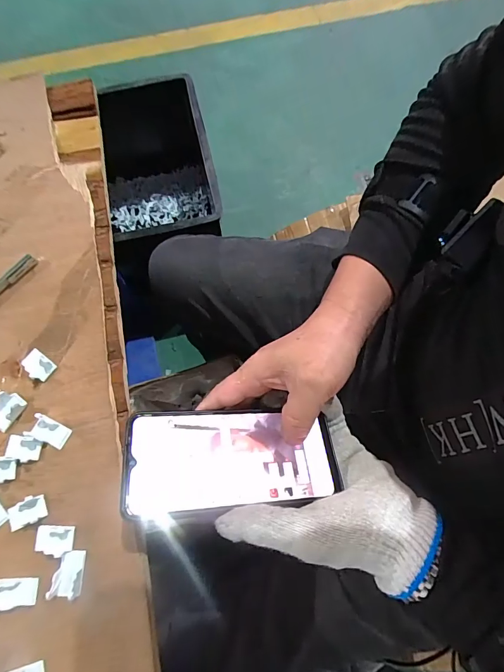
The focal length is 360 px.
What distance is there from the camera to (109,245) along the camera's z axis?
0.368 metres

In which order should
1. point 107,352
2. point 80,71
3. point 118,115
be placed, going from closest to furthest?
point 107,352
point 118,115
point 80,71

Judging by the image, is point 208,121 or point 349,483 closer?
point 349,483

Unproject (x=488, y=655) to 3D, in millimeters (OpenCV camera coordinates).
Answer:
(144, 194, 222)

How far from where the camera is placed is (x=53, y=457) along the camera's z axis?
30.7 centimetres

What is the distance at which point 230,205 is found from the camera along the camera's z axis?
106.5 centimetres

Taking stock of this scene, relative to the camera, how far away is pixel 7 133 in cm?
40.8

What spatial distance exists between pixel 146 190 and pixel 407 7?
1.164 meters

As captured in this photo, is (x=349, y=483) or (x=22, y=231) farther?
(x=22, y=231)

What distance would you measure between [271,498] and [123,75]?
1.550 meters

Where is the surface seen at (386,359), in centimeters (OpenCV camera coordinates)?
(14.7, 2.5, 39.8)

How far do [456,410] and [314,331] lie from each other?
12.0 centimetres

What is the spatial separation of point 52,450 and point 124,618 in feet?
0.463

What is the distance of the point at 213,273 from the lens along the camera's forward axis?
0.454m

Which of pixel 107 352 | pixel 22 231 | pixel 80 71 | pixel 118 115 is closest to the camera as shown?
pixel 107 352

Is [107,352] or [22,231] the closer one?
[107,352]

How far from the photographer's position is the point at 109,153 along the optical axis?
1.035 metres

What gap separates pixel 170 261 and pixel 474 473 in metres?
0.394

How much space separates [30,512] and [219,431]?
166 millimetres

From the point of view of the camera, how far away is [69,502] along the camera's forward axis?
298 millimetres

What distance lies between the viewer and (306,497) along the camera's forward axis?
0.275m

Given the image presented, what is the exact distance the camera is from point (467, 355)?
0.265 meters

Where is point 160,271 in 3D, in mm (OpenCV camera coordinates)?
(-122, -85, 484)
